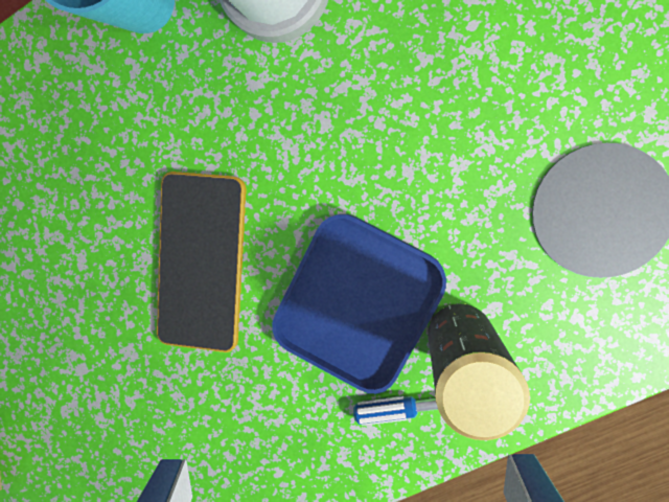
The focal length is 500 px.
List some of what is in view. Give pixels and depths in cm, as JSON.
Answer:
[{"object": "tray", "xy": [359, 302], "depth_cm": 42.6}, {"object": "coaster", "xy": [602, 210], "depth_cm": 38.8}, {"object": "screwdriver", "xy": [390, 409], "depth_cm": 41.8}, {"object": "phone", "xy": [200, 260], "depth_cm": 43.6}, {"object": "can", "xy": [475, 374], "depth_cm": 28.7}]

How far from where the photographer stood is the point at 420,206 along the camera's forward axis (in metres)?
0.411

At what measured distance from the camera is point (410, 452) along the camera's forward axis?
43.8 cm

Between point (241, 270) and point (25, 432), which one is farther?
point (25, 432)

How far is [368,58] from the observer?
40.3 centimetres

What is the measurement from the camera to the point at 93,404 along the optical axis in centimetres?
47.9

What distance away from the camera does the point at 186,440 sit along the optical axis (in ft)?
1.539

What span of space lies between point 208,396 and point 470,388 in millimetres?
265

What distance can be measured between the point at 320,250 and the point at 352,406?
0.141 metres

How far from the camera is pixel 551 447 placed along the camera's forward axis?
1.253m

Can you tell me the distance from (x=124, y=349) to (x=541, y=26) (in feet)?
1.469

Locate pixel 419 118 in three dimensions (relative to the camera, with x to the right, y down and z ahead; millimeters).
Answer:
(68, -106, 403)

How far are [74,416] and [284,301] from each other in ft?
0.811

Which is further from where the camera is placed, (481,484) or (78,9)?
(481,484)

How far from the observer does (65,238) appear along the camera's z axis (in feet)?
1.515

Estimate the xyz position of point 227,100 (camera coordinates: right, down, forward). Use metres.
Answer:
(-0.091, -0.127, 0.424)

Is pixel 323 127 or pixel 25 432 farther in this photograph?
pixel 25 432

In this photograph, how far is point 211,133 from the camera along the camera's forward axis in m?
0.429
